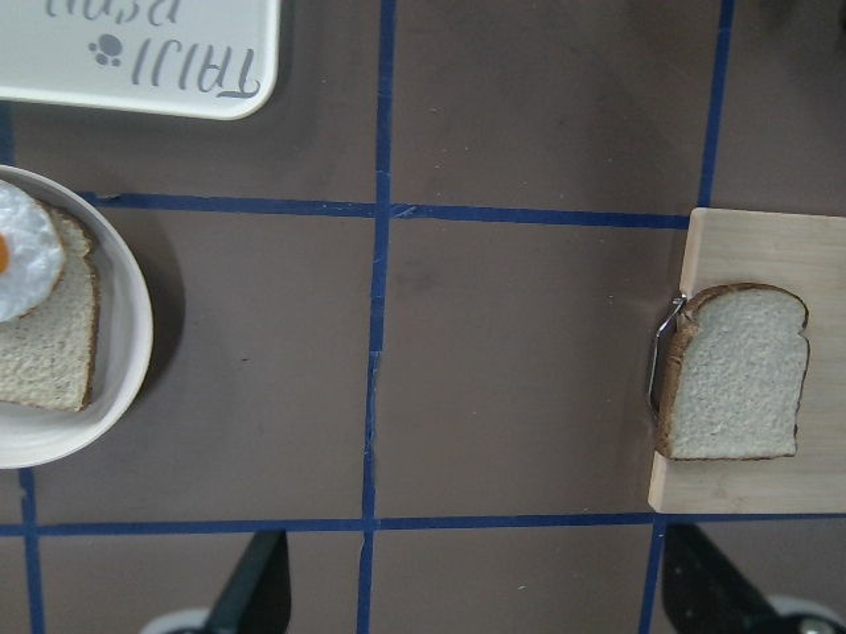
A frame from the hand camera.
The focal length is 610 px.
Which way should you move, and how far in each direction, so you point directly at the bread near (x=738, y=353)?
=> Getting the TCP in line with the bread near (x=738, y=353) takes 217 mm right and 5 mm up.
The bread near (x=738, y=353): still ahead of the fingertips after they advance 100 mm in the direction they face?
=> yes
